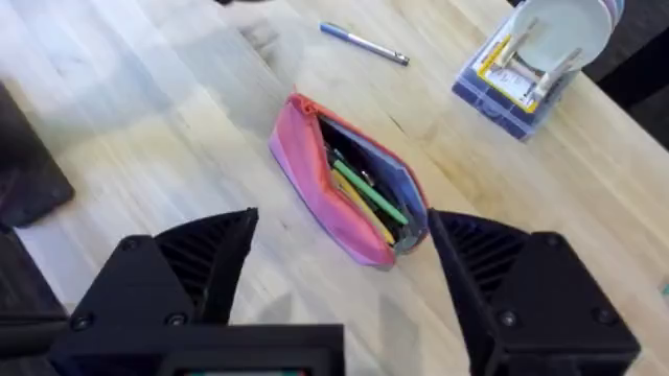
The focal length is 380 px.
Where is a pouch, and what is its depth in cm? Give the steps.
Position in the image: (309, 126)
Edges: (280, 112), (414, 245)
Apparent size = sqrt((414 - 280)**2 + (245 - 112)**2) = 189 px
True size ~ 22.6 cm
Distance from the camera = focal length * true size / apparent size = 380 * 22.6 / 189 = 45.4 cm
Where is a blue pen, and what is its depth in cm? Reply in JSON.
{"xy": [330, 29], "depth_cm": 56.9}
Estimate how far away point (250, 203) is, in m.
0.476
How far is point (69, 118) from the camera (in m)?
0.480
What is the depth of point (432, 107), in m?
0.557
